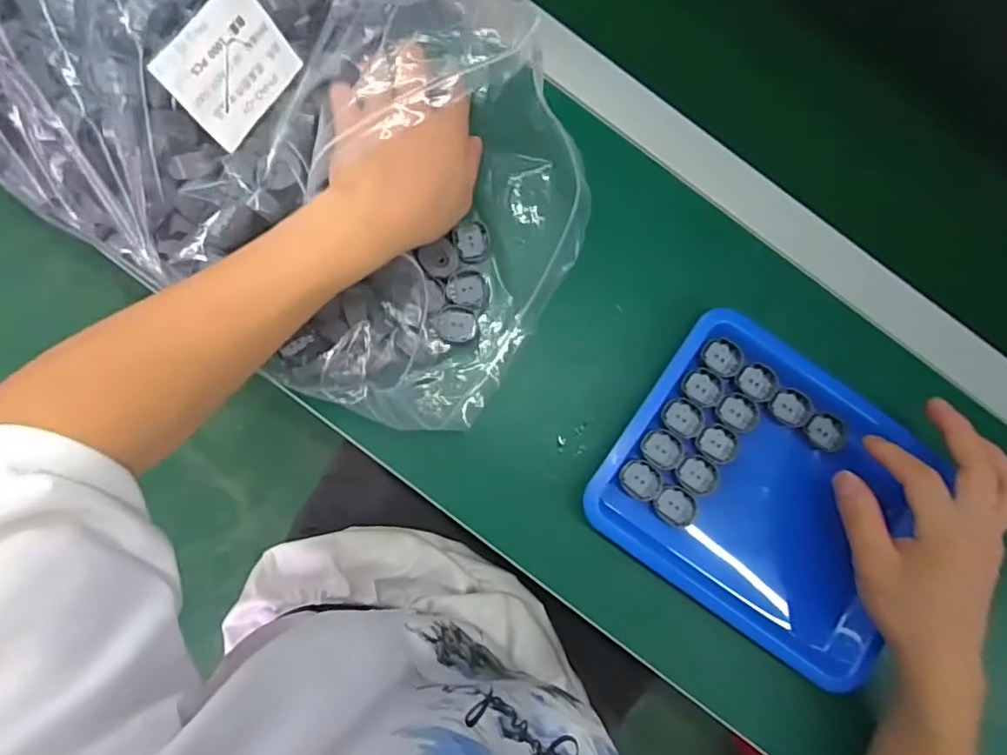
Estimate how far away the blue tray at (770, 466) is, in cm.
39.5
